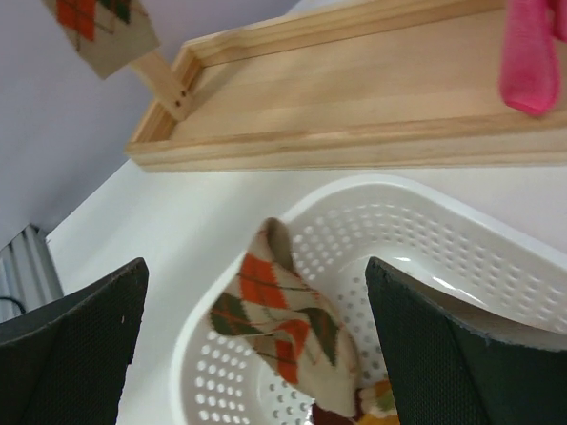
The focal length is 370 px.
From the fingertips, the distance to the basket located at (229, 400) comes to twenty centimetres.
